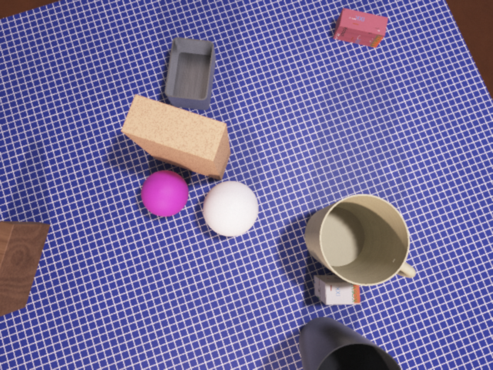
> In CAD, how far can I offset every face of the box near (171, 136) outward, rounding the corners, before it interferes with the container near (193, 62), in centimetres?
3.8
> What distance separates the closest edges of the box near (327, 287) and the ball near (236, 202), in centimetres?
10.2
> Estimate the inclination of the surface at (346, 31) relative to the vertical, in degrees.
1
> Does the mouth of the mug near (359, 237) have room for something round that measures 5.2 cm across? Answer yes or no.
Yes
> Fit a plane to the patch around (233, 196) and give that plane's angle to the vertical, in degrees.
67
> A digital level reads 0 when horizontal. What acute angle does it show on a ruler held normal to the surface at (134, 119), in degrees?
90
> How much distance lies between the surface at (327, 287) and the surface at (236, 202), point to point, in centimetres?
13.8
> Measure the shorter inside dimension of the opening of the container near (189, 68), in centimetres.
5.0
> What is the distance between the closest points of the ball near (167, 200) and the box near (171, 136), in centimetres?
1.2
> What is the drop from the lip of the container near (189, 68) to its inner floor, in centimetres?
3.3
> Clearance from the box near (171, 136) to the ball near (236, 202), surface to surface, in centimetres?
0.8
